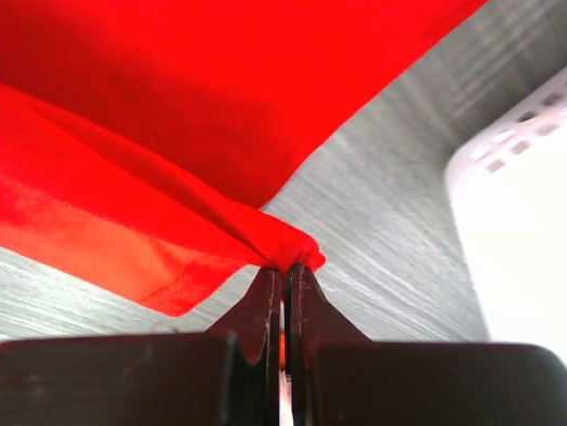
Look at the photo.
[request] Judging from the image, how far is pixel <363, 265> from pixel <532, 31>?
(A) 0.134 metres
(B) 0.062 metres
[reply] A
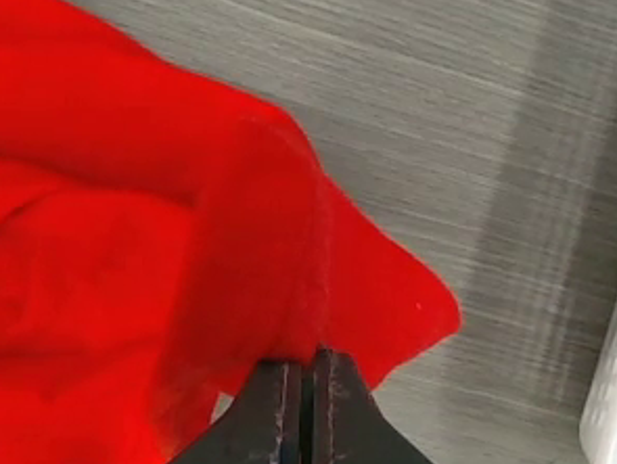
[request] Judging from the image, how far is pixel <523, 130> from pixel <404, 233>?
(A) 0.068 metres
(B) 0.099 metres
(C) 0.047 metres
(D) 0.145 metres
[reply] A
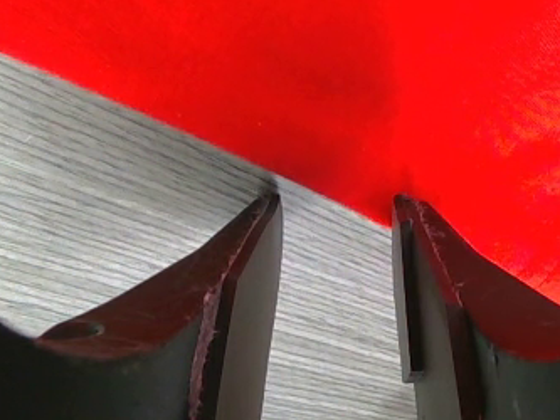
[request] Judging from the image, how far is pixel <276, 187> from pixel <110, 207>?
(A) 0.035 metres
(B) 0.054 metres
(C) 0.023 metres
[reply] A
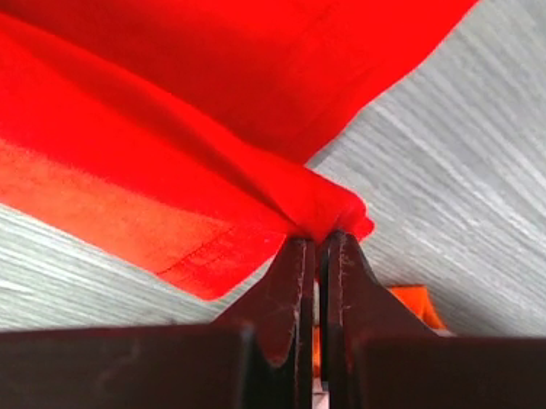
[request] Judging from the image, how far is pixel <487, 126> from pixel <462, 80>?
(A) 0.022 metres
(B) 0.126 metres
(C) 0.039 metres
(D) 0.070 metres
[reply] A
